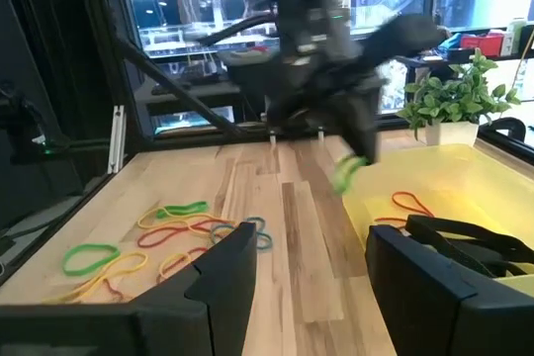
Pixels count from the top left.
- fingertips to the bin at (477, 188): 15.6 inches
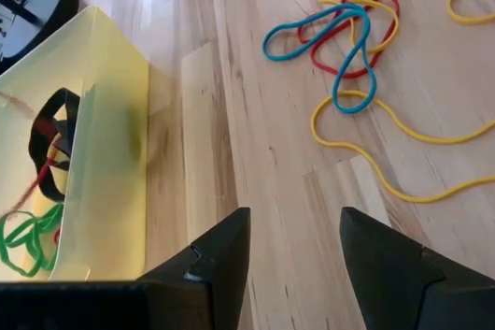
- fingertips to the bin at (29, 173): 13.7 inches
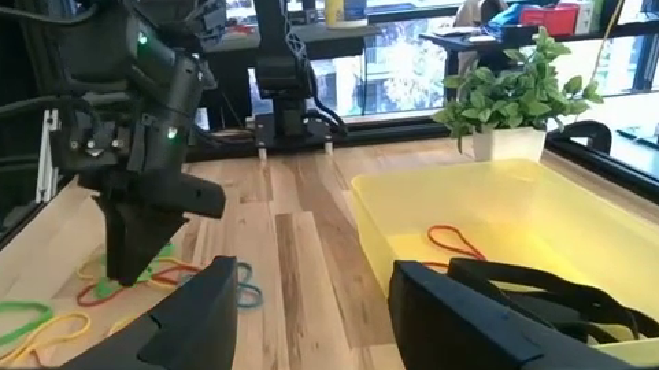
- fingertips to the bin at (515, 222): 16.4 inches
